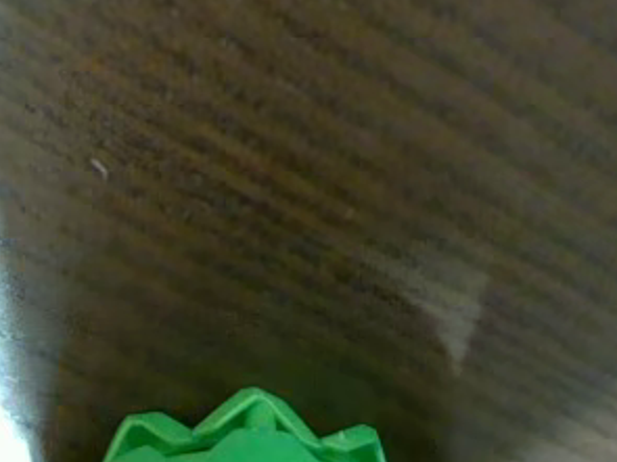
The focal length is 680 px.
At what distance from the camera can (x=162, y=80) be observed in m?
0.070

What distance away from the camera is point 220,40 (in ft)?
0.226

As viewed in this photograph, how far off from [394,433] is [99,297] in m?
0.043

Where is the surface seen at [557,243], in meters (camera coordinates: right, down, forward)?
(0.028, 0.002, 0.082)

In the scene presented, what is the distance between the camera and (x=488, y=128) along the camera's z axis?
0.075 metres

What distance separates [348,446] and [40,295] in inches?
1.65

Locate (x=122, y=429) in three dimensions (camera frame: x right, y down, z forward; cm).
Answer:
(-2.3, 2.4, 7.9)

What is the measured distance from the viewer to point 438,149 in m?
0.076

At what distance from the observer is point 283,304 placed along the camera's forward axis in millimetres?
82

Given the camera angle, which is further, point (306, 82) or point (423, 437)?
point (423, 437)

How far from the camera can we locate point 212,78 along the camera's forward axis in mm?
70

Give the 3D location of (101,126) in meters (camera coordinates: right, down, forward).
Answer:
(-0.022, -0.011, 0.071)

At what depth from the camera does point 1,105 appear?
69 millimetres

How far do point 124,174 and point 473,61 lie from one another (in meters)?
0.038

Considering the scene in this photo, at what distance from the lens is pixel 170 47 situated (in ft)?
0.225

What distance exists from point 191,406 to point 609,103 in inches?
2.37

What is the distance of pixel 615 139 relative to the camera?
0.077 m

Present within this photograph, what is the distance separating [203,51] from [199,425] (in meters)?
0.044

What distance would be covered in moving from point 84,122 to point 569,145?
0.052m
